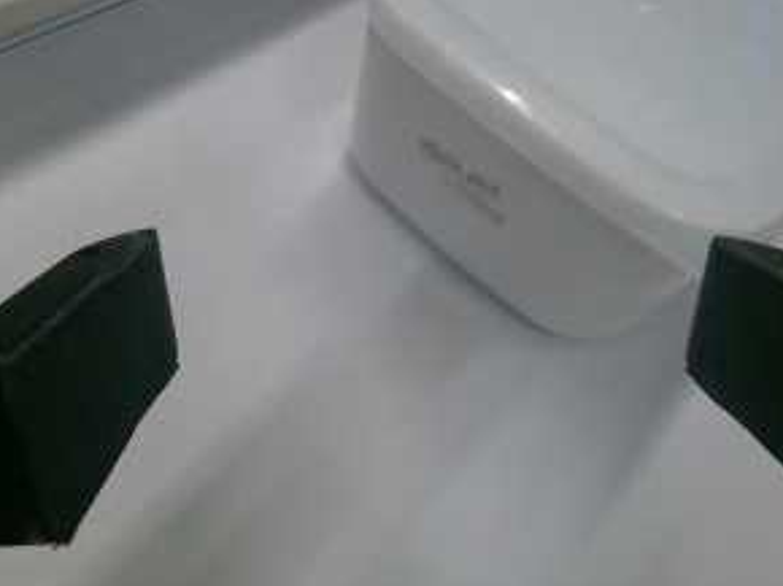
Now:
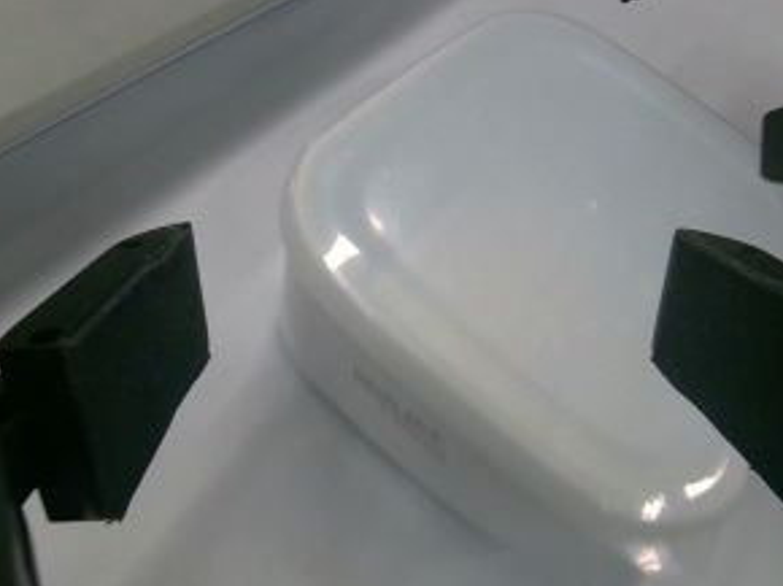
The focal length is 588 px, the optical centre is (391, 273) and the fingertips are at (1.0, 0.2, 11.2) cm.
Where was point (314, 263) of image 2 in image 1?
[390, 13]
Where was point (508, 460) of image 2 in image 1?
[566, 175]
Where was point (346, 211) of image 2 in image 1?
out of view
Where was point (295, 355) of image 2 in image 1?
[361, 160]
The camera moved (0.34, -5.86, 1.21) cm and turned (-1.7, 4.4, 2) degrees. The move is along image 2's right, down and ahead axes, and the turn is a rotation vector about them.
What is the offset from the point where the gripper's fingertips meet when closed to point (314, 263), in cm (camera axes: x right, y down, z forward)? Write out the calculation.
Match in image 1: (390, 13)
Lens distortion: small
Without the rotation = (390, 13) rotated by (1.7, -4.4, -2) degrees = (335, -8)
Disparity in y = -8 - 263 = -271 px
Pixels from centre = -8 - 273 = -281 px
Depth = (focal length × move down - pixels from centre × move ahead) / disparity = (588 × (-5.86) - (-281) × 1.21) / (-271) = (-3445.68 - (-340.01)) / (-271) = -3105.67 / (-271) = 11.5 cm
Right of the camera = (x - centre x) × depth / focal length = (314 - 391) × 11.5 / 588 = -1.5 cm
Down from the camera = (y - centre y) × depth / focal length = (263 - 273) × 11.5 / 588 = -0.2 cm
Offset = (right, down, depth) - fingertips = (-1.5, -0.2, 11.5) - (1.0, 0.2, 11.2) = (-2.5, -0.4, 0.3) cm
Between the fingers? maybe
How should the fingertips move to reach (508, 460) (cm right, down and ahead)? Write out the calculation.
Match in image 1: (566, 175)
Lens distortion: small
Without the rotation = (566, 175) rotated by (1.7, -4.4, -2) degrees = (515, 154)
Disparity in y = 154 - 460 = -306 px
Pixels from centre = 154 - 273 = -119 px
Depth = (focal length × move down - pixels from centre × move ahead) / disparity = (588 × (-5.86) - (-119) × 1.21) / (-306) = (-3445.68 - (-143.99)) / (-306) = -3301.69 / (-306) = 10.8 cm
Right of the camera = (x - centre x) × depth / focal length = (508 - 391) × 10.8 / 588 = 2.1 cm
Down from the camera = (y - centre y) × depth / focal length = (460 - 273) × 10.8 / 588 = 3.4 cm
Offset = (right, down, depth) - fingertips = (2.1, 3.4, 10.8) - (1.0, 0.2, 11.2) = (1.1, 3.2, -0.4) cm
Between the fingers? no
